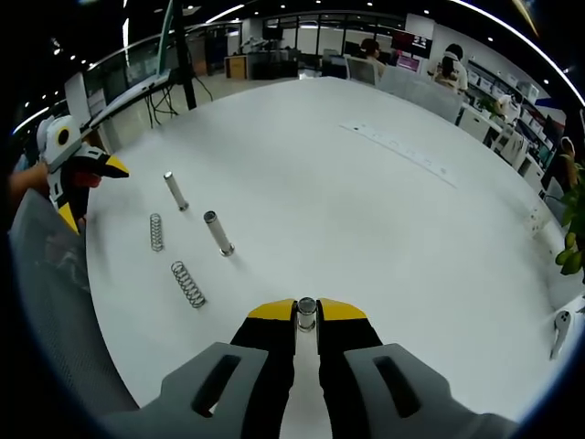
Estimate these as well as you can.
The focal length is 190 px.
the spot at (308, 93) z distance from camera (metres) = 0.59
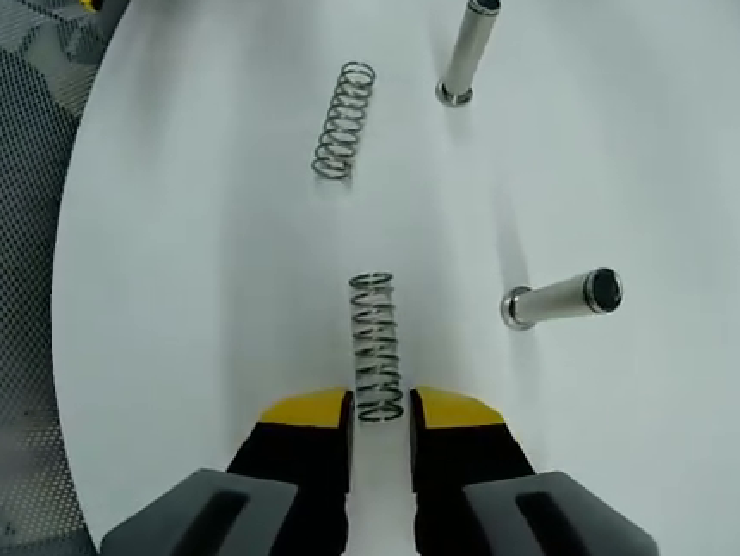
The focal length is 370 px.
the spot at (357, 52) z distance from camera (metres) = 0.15
